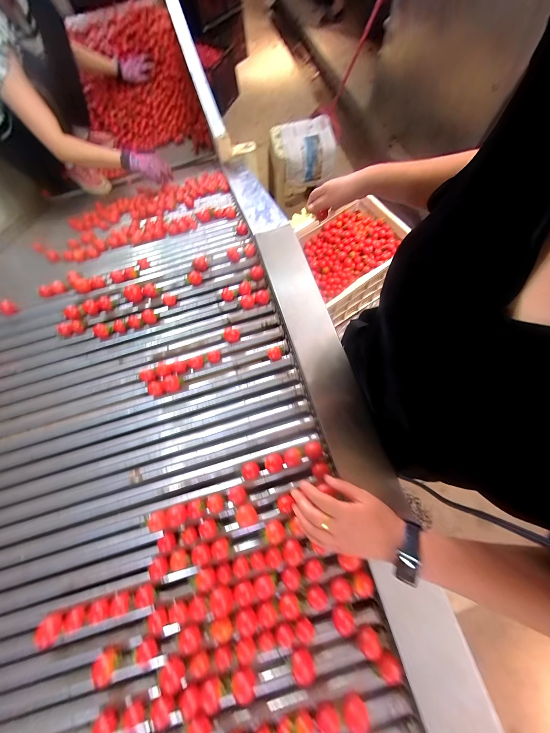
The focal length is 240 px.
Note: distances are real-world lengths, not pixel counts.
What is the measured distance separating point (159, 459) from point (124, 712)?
31.9cm

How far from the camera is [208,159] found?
1134 millimetres

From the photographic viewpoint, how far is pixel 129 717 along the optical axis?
32.4cm

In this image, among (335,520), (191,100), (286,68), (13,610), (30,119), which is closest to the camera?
(335,520)

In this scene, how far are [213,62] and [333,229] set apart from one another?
193.8 cm

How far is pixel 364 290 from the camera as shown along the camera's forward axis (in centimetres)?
95.0

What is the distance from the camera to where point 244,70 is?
175.1 centimetres

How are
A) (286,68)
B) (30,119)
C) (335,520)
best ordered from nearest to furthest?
(335,520) < (30,119) < (286,68)

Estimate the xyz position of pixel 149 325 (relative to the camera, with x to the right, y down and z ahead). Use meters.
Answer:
(-0.266, -0.088, 0.510)

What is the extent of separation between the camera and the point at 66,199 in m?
1.077

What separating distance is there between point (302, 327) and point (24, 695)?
2.270 feet

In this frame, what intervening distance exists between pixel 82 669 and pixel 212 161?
1.602 m

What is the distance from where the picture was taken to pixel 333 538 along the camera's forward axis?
1.026 ft

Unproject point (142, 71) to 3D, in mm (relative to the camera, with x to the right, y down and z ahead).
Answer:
(-599, -1333, 1090)

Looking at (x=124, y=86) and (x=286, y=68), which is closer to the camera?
(x=124, y=86)

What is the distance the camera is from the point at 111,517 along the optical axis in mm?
411

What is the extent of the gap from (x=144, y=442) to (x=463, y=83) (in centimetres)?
206.1

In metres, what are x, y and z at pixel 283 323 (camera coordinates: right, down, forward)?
(0.018, -0.087, 0.495)

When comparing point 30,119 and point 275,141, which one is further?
point 275,141

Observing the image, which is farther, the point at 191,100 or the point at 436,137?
the point at 436,137

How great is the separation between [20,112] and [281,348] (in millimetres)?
1156

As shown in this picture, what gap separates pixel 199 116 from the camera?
1.092 meters

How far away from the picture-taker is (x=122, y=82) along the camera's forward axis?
1.076m
